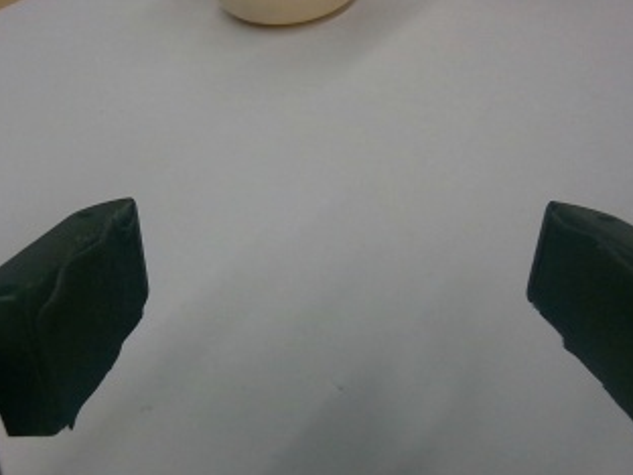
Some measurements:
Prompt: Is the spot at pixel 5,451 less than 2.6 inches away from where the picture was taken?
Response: nope

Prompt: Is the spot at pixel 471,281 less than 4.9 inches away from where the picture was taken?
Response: nope

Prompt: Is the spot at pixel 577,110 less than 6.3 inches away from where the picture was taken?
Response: nope

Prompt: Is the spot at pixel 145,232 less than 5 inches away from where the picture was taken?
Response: nope

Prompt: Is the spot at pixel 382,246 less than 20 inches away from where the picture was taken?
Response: yep

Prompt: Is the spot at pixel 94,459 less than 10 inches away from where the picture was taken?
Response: yep

